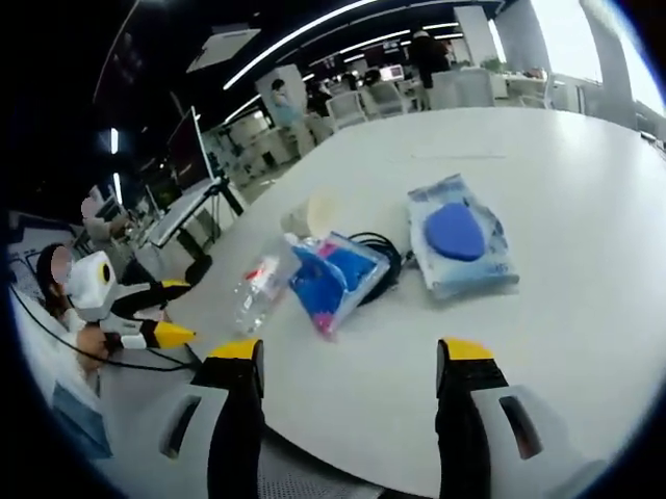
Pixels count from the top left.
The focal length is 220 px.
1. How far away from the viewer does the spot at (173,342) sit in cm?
19.7 cm.
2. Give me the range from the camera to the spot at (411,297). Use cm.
23.8 cm.
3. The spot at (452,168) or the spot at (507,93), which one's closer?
The spot at (452,168).
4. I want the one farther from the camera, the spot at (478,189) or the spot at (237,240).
The spot at (237,240).
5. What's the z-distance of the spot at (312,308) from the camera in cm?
26.4 cm.
